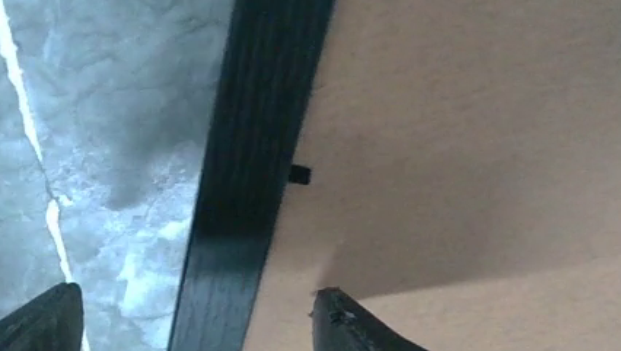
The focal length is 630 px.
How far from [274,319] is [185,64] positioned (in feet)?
0.245

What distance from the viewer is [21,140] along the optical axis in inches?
6.02

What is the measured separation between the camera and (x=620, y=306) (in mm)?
179

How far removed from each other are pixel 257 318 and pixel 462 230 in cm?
5.9

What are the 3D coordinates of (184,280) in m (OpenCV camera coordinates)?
(-0.035, 0.029, 0.172)

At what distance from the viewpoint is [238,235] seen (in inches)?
6.41

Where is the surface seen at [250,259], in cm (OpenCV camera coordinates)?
(-1.7, 2.2, 16.6)

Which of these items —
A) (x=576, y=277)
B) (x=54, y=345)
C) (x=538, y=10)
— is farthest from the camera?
(x=576, y=277)

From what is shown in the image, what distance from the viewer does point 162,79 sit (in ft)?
0.490

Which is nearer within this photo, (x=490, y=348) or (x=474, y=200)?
(x=474, y=200)

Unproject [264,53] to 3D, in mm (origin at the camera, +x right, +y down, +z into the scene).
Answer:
(-11, -27, 144)

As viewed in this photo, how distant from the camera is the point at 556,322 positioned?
0.180 metres

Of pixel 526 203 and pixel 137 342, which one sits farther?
pixel 137 342

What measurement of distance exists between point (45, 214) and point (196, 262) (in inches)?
1.69

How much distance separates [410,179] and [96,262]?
8.8 cm

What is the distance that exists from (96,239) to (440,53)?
0.100 m

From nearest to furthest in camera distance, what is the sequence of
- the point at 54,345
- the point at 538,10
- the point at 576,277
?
the point at 54,345 → the point at 538,10 → the point at 576,277

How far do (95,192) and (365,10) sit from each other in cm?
8.1

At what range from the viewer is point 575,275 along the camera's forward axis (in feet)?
0.568

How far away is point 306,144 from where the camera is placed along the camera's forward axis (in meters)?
0.154

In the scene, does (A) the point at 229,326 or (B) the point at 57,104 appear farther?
(A) the point at 229,326

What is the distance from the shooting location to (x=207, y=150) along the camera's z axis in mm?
157

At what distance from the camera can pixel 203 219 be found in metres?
0.162
